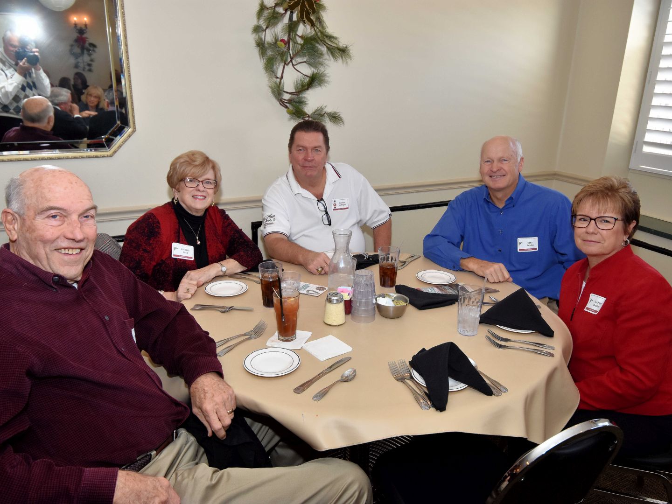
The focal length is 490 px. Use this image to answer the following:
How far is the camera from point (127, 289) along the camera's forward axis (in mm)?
1667

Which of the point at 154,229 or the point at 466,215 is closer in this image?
the point at 154,229

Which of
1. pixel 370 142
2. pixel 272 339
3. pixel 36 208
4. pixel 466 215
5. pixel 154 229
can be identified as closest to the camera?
pixel 36 208

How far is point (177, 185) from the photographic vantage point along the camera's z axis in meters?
2.41

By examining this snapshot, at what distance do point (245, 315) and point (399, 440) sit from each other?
960 millimetres

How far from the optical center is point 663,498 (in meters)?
2.11

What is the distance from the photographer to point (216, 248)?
2523 mm

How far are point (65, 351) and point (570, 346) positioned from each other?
1.64m

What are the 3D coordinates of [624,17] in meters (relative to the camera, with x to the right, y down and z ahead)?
(2.12, -1.72, 3.56)

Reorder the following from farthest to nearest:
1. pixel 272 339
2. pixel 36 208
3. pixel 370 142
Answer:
pixel 370 142 > pixel 272 339 > pixel 36 208

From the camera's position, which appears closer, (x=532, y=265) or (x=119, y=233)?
(x=532, y=265)

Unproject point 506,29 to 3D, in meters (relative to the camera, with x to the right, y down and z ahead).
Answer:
(1.37, -1.79, 3.91)

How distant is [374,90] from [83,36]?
190 cm

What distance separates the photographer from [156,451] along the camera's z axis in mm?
1457

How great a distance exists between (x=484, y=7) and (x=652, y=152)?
66.2 inches

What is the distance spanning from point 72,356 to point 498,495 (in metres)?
1.11

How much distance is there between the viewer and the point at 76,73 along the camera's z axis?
8.90 ft

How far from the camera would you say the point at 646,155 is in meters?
3.63

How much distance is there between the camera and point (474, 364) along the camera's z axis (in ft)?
5.05

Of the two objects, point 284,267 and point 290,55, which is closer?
point 284,267

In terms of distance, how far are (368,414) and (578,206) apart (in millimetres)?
1187

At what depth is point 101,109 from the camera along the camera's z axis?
2.84 m

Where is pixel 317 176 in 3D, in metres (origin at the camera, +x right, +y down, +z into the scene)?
(-0.11, -0.45, 2.93)
